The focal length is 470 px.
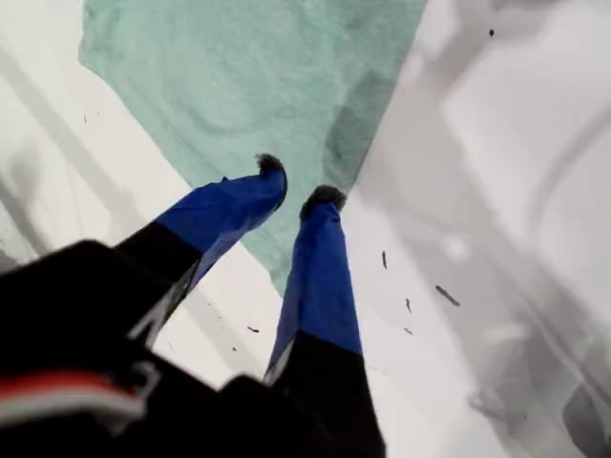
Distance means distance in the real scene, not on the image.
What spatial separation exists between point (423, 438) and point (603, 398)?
11.1 centimetres

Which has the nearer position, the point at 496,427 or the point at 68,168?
the point at 496,427

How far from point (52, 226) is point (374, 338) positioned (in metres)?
0.381

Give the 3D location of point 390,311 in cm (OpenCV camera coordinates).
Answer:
(5.4, 5.1, 28.8)

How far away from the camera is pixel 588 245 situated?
0.701ft

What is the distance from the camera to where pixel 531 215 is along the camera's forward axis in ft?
0.734

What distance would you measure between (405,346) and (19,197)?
1.517ft

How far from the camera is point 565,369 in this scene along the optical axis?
23.6cm

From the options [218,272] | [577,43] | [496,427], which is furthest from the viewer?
[218,272]

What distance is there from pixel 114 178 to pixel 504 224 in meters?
0.329

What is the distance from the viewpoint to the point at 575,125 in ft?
0.663

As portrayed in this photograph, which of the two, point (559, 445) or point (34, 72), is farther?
point (34, 72)

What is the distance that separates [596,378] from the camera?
22.9 centimetres

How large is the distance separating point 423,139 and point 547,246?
0.261ft

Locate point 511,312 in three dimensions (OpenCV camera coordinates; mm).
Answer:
(108, 43, 244)

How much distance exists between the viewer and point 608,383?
22.6 centimetres

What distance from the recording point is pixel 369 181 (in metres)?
0.272

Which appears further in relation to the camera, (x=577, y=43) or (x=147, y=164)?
(x=147, y=164)

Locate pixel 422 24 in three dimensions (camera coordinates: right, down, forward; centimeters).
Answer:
(5.7, -9.8, 22.4)

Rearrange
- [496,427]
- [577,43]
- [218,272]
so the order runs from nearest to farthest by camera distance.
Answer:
[577,43] < [496,427] < [218,272]

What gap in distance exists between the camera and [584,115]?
0.653 ft

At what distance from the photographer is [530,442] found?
0.853ft

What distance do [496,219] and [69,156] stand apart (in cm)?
39.0
